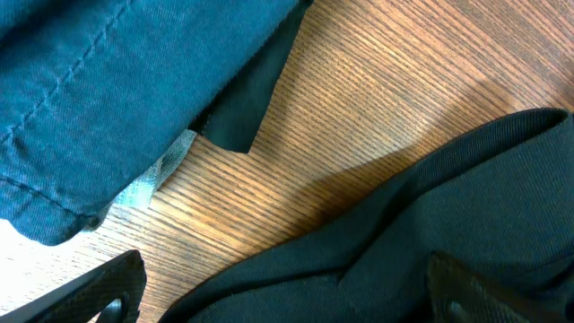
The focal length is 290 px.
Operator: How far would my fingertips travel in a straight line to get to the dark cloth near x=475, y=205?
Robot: 3.7 inches
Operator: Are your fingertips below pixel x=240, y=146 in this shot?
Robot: yes
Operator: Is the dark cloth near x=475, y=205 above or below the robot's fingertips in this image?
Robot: above
